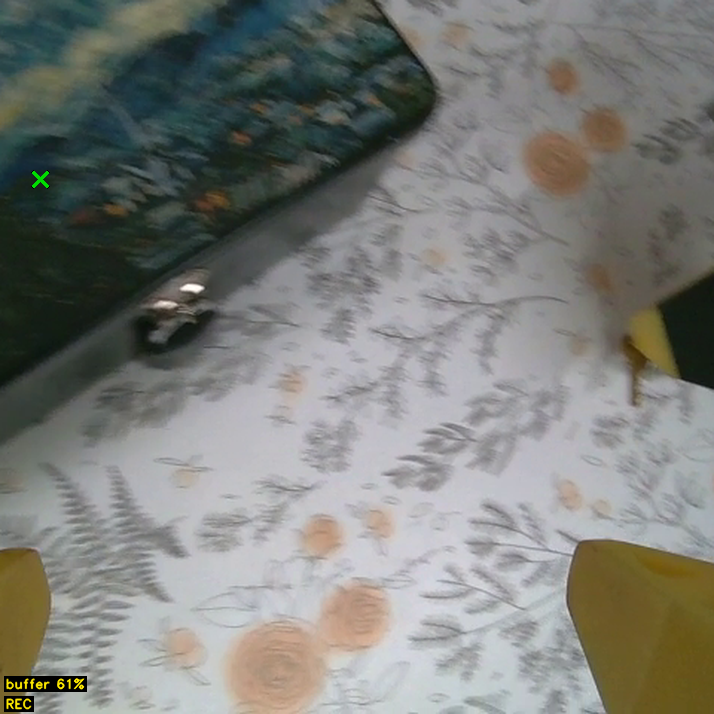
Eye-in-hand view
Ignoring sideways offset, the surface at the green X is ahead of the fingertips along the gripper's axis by 113 millimeters.
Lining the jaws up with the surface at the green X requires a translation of 81 millimeters to the left and 44 millimeters up.
